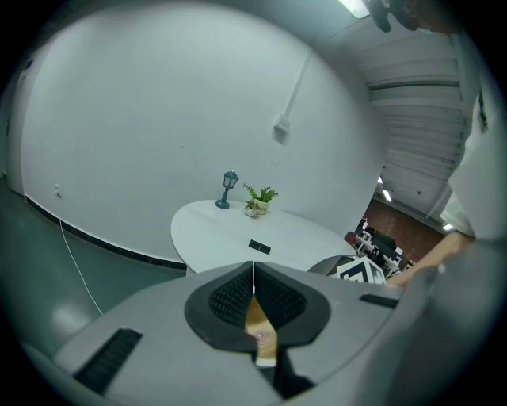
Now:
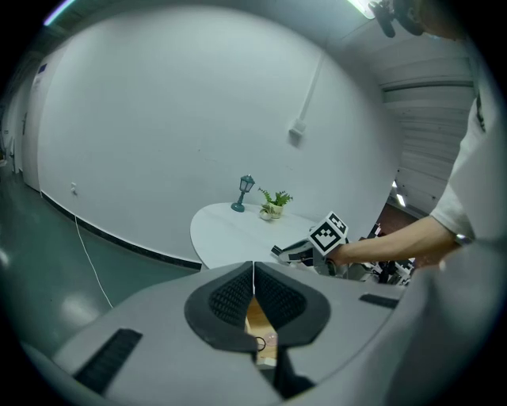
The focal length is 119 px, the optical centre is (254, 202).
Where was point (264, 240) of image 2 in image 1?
[249, 237]
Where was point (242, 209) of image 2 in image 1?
[227, 206]
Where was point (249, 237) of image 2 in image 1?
[232, 234]
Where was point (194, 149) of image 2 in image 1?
[177, 146]
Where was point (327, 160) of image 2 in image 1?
[312, 156]
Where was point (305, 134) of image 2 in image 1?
[290, 130]
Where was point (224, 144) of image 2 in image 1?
[207, 141]
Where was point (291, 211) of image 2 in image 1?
[277, 207]
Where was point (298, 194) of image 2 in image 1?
[283, 189]
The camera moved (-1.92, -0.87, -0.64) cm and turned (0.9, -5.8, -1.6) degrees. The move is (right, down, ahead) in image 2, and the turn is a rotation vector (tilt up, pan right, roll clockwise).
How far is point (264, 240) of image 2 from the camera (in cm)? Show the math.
Match in image 1: (249, 237)
Lens distortion: small
Without the rotation = (249, 237) rotated by (-0.9, 5.8, 1.6) degrees = (260, 239)
Disparity in x = 260 - 264 = -4 px, too small to triangulate
Estimated depth: about 45.1 cm
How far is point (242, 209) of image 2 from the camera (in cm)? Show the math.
Match in image 1: (227, 206)
Lens distortion: small
Without the rotation = (227, 206) rotated by (-0.9, 5.8, 1.6) degrees = (239, 207)
Disparity in x = 239 - 242 = -3 px, too small to triangulate
Estimated depth: about 62.6 cm
